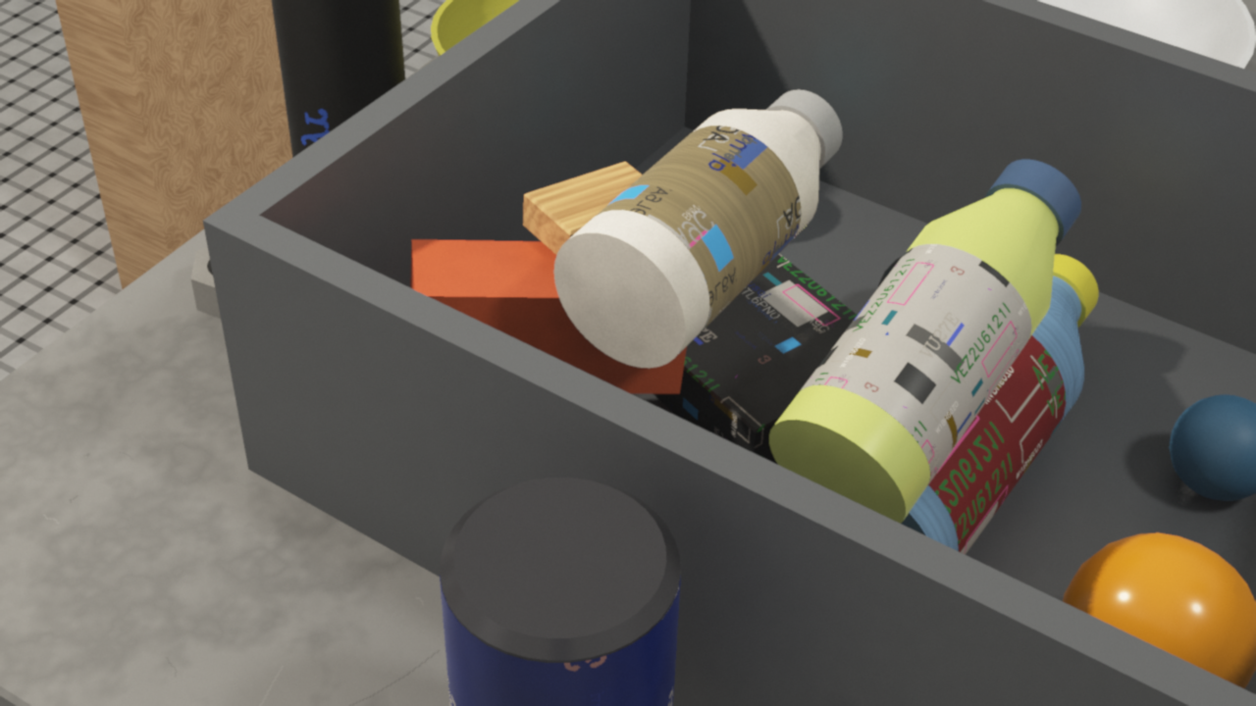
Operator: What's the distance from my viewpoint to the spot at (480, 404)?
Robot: Approx. 0.547 metres
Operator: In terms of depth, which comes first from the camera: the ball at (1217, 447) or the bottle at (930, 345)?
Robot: The bottle
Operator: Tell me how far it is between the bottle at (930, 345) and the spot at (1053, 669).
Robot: Approx. 0.116 metres
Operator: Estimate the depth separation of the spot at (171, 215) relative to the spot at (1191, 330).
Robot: Approx. 1.294 metres
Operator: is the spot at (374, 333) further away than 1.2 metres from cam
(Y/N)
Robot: N
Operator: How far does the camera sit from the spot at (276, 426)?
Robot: Approx. 0.630 metres
